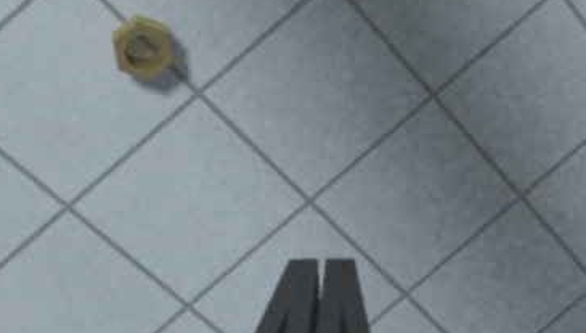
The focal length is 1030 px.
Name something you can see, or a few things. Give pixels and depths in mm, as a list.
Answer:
- nut (145,65): 188 mm

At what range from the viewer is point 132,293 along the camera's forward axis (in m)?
0.212

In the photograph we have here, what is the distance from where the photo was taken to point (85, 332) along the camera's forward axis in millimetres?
214

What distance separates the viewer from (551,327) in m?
0.237

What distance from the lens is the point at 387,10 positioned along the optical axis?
0.196m

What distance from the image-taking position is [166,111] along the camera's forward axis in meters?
0.197
